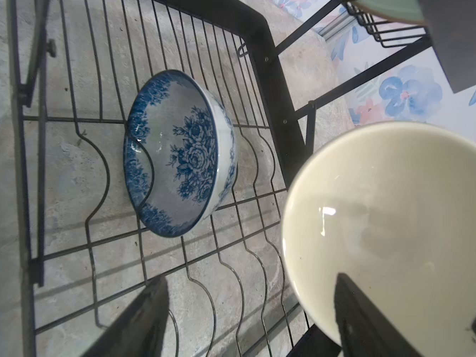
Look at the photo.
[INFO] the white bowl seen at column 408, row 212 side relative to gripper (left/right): right
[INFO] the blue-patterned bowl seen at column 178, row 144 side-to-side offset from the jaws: left: 6.8 cm
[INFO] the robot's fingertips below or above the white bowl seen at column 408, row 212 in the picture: below
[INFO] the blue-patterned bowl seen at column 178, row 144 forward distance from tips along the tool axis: 14.4 cm
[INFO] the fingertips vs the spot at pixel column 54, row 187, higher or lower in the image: lower
